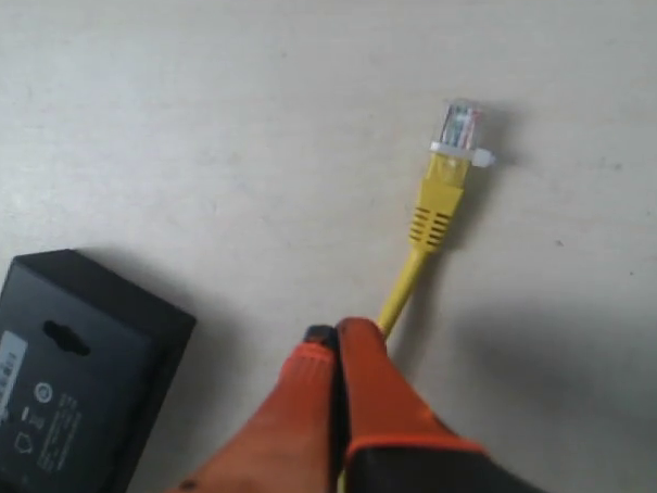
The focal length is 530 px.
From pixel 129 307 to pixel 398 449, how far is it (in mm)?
115

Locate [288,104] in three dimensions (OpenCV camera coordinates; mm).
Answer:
(-12, -43, 159)

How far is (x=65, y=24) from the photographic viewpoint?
0.180 metres

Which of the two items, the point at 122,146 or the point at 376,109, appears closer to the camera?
the point at 376,109

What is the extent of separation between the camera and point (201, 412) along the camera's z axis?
6.93 inches

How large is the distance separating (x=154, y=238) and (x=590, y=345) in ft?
0.436

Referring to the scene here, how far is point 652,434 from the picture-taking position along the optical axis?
13.8 centimetres

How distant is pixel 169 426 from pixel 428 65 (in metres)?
0.139

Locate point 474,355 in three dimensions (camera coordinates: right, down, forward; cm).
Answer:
(4.0, 3.0, 14.9)

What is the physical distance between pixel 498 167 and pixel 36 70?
0.158 metres

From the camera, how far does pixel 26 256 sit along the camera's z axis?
165mm

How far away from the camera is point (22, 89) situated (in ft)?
0.614

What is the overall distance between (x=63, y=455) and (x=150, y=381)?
3.3cm

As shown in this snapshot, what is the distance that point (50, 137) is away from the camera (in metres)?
0.185

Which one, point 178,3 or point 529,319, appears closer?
point 529,319

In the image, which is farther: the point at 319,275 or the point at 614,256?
the point at 319,275

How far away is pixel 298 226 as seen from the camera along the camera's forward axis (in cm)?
16.1

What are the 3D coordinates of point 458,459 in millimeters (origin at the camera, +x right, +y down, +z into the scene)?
(16, 27, 69)

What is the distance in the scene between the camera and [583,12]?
0.134 metres

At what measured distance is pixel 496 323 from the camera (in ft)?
0.483

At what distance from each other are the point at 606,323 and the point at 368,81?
0.091 m
